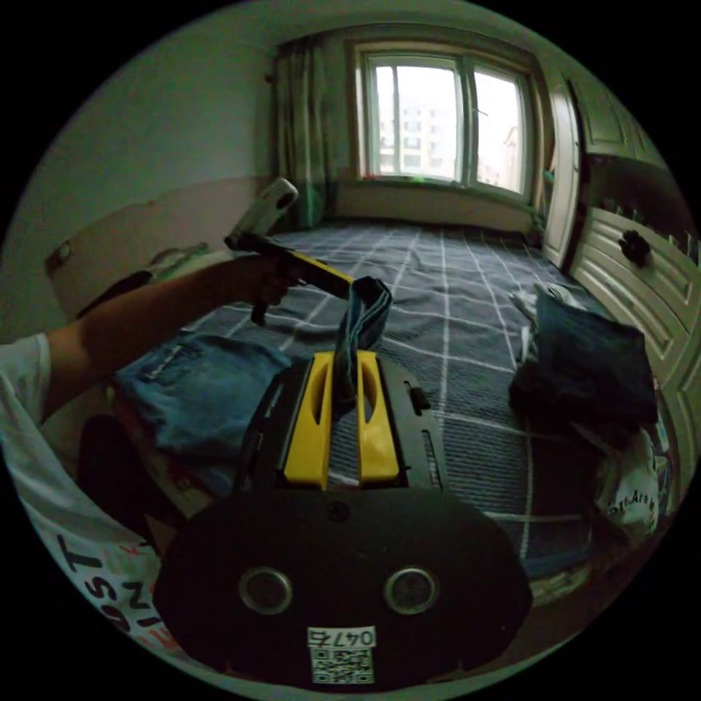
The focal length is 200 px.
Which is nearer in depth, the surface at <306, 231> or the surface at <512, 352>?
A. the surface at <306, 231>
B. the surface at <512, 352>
B. the surface at <512, 352>
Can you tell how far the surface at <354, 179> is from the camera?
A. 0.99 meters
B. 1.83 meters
B. 1.83 meters
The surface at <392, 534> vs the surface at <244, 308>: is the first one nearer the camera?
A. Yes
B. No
A. Yes
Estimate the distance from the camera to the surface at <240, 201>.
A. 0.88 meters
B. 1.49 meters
B. 1.49 meters
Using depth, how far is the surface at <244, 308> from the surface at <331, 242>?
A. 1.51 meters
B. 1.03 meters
B. 1.03 meters
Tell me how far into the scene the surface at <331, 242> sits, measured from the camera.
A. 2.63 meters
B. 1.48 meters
B. 1.48 meters
